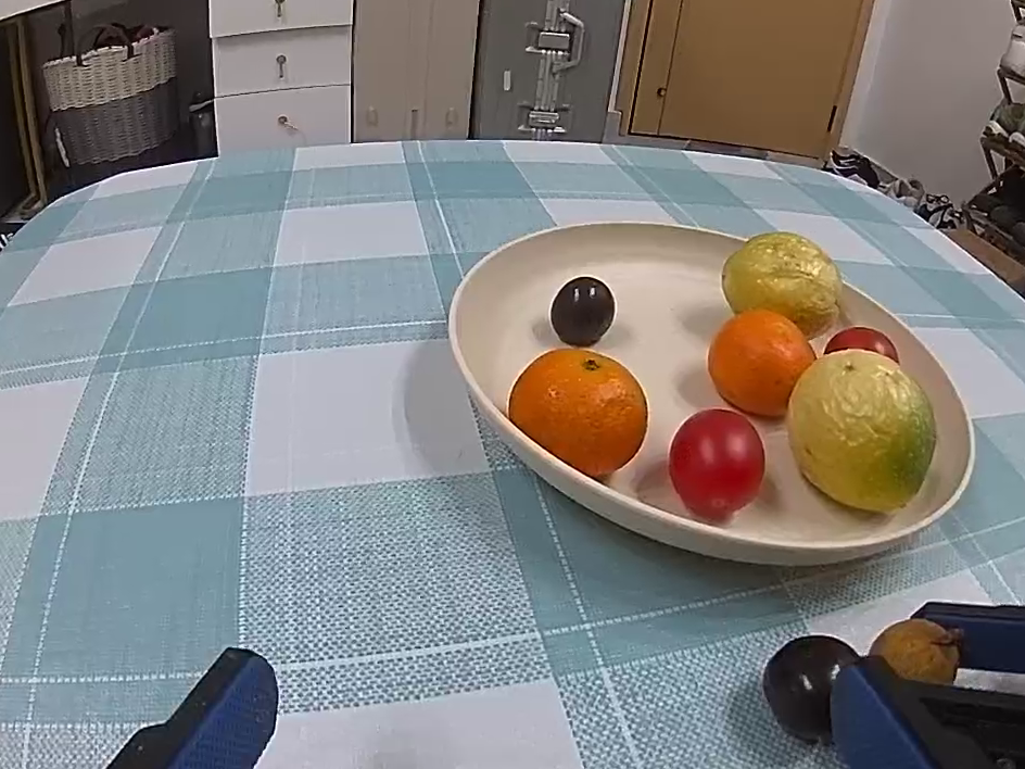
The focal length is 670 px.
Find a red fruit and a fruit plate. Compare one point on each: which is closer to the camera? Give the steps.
Red fruit: pixel (719, 451), depth ≈ 21.0 cm
Fruit plate: pixel (665, 274), depth ≈ 34.4 cm
Comparison: 21.0 < 34.4
Closer: red fruit
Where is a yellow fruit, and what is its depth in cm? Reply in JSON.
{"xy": [785, 274], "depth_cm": 28.1}
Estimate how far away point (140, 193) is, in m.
0.40
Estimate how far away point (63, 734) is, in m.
0.14
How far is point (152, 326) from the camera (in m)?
0.28
